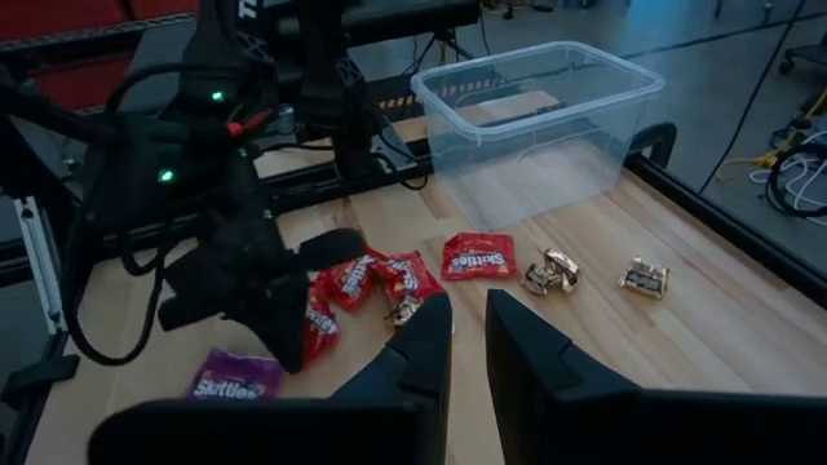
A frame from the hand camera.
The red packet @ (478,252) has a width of three inches.
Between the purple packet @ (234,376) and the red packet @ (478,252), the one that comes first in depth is the purple packet.
